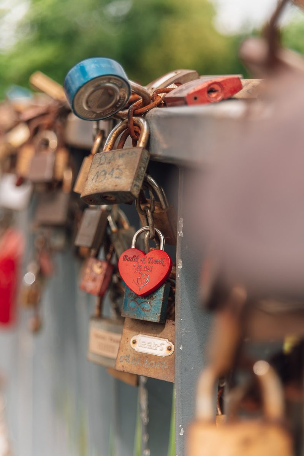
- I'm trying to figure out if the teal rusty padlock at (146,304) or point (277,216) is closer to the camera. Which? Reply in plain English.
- Point (277,216) is nearer the lens.
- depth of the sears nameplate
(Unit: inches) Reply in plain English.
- I'd say 25.9 inches.
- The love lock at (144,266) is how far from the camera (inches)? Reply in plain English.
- The depth is 25.6 inches.
